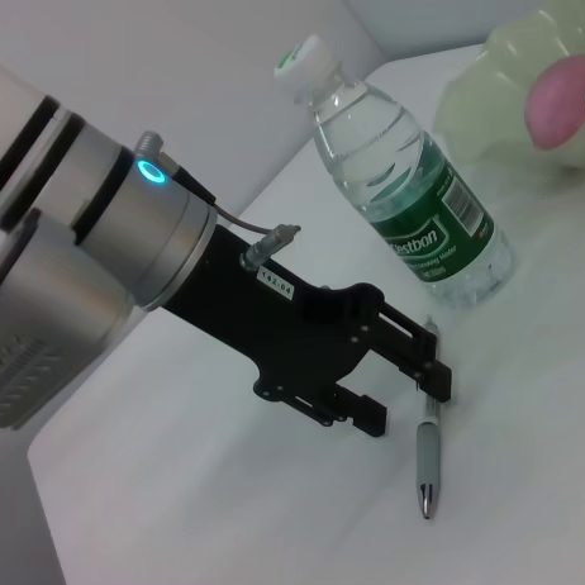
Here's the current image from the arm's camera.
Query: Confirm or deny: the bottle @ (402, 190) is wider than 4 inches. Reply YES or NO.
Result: NO.
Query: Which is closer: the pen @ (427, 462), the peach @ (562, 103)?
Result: The pen.
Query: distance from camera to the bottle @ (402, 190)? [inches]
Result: 16.5 inches.
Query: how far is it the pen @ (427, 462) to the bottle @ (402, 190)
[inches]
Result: 5.8 inches.
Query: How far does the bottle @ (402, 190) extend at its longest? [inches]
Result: 7.1 inches.
